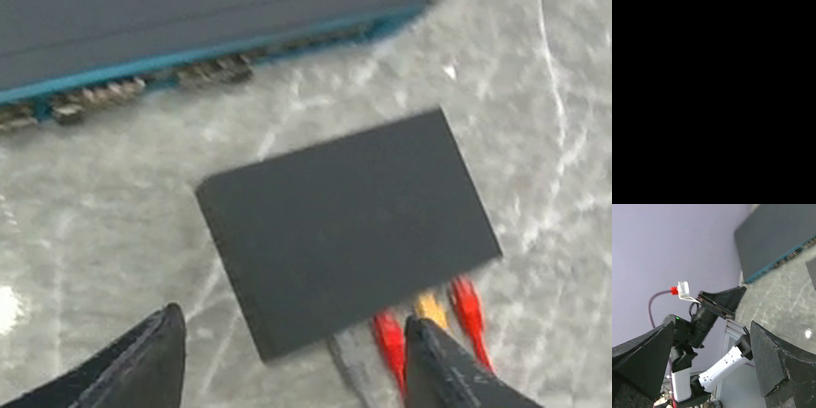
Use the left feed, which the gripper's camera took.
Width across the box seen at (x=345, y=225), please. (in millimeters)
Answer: 97 mm
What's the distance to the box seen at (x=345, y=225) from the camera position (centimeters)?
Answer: 41.7 cm
